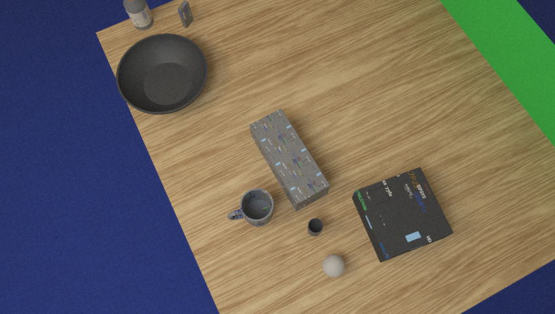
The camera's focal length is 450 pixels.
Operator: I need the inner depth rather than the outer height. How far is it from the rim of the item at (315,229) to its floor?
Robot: 4.4 centimetres
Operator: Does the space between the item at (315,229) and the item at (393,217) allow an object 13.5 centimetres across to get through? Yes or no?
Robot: no
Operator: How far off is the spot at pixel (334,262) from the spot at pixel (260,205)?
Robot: 20.9 centimetres
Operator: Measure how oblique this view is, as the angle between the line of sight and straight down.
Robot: 20 degrees
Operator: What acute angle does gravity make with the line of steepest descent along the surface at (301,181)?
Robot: 90 degrees
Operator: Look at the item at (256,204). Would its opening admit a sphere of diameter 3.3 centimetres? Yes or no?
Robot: yes
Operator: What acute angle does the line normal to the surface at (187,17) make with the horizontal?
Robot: 0 degrees
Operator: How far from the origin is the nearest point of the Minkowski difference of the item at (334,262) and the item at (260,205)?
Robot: 14.2 centimetres
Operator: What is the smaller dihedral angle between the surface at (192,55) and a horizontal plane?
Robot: 48 degrees
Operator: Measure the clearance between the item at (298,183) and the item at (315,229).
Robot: 3.9 centimetres
